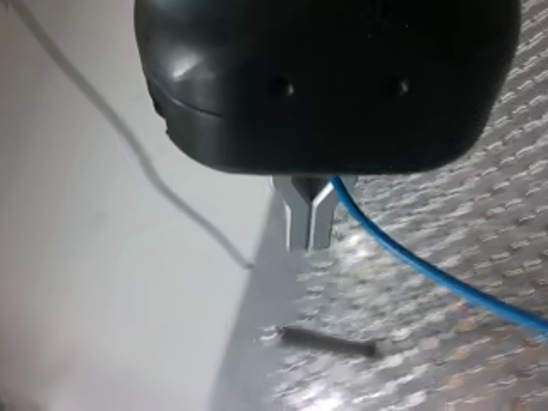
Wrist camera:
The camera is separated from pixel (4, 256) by 5.2ft.
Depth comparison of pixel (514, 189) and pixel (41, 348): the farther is pixel (41, 348).
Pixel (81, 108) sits 5.3ft from the camera.
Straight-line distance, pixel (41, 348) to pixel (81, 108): 2.4ft.
